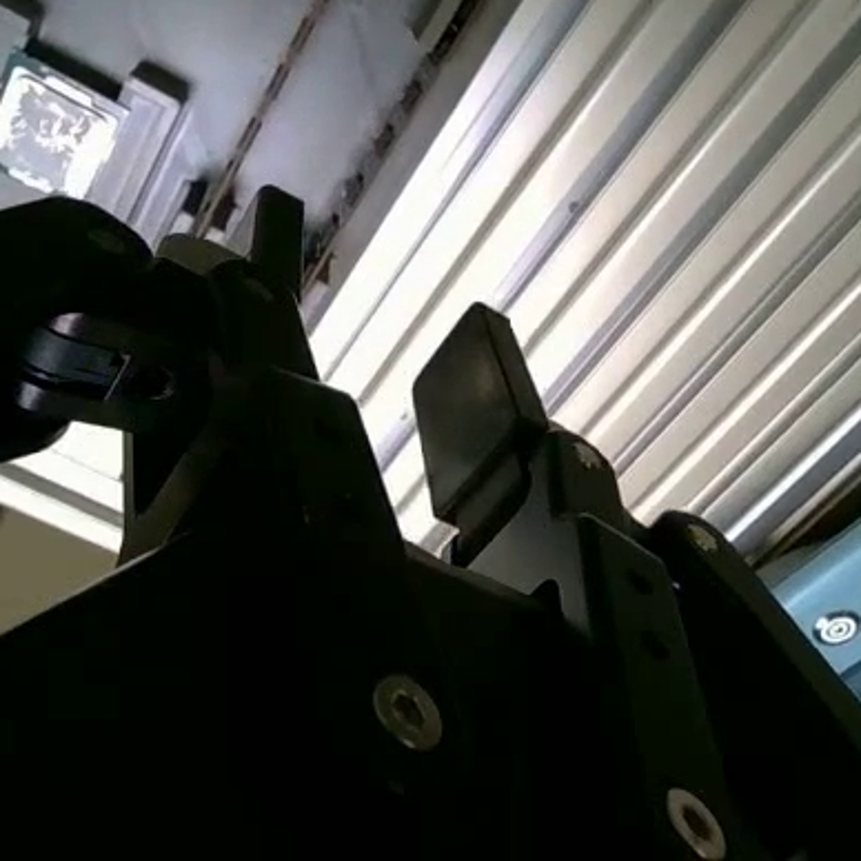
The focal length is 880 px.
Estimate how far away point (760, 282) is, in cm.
29.9
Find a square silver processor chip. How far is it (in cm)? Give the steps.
Position in the image: (49, 138)
Endpoints: (24, 182), (73, 82)
Size in the image = √((73 - 24)² + (182 - 82)²) = 111 px
Actual size ≈ 3.5 cm
Depth = focal length × actual size / size in the image = 880 × 3.5 / 111 = 27.7 cm
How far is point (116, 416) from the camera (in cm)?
10.4
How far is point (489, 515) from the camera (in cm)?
12.2
